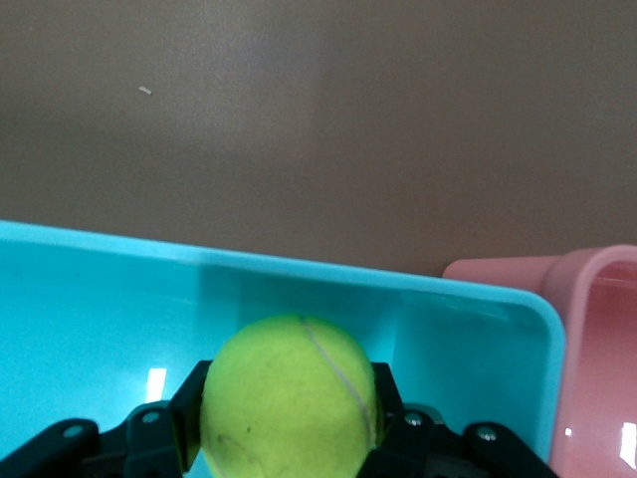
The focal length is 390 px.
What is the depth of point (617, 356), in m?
0.219
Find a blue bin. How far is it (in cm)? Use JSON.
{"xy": [101, 309], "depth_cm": 18.4}
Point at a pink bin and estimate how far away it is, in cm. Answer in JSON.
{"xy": [580, 281], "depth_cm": 10.8}
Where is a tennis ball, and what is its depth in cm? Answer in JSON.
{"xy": [289, 403], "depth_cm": 11.5}
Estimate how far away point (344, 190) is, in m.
0.199
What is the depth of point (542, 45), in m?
0.214
